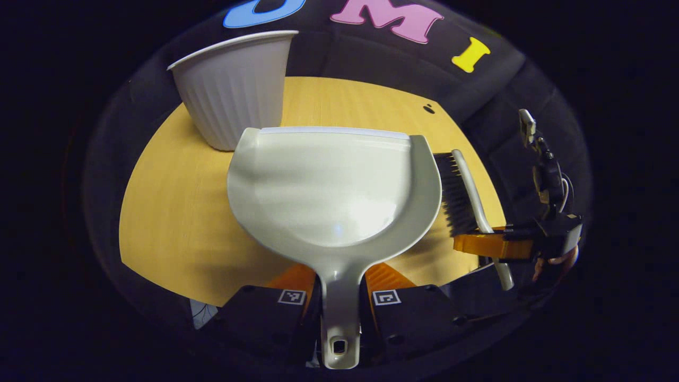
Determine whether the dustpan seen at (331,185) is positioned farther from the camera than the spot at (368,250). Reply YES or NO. YES.
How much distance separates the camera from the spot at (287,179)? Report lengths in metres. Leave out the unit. 0.149
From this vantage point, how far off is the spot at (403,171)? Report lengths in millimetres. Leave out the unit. 159
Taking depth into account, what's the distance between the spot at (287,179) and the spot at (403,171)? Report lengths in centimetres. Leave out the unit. 11.2
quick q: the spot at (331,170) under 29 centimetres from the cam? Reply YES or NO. YES.
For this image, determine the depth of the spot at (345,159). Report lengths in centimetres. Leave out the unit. 15.6
